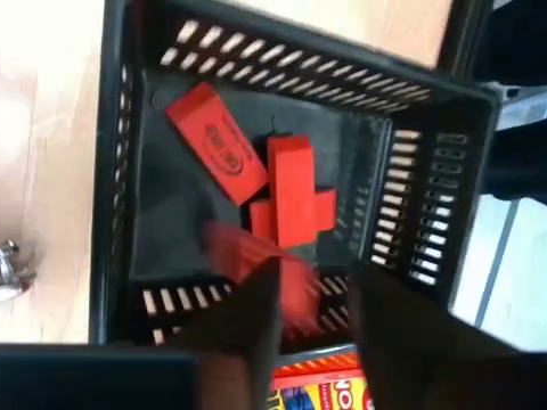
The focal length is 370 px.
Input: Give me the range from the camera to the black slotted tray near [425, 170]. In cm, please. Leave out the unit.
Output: 18.5
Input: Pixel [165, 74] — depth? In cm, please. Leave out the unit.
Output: 14.3
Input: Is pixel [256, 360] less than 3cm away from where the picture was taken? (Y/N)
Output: N
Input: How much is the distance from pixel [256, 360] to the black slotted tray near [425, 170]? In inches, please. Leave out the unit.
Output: 6.0
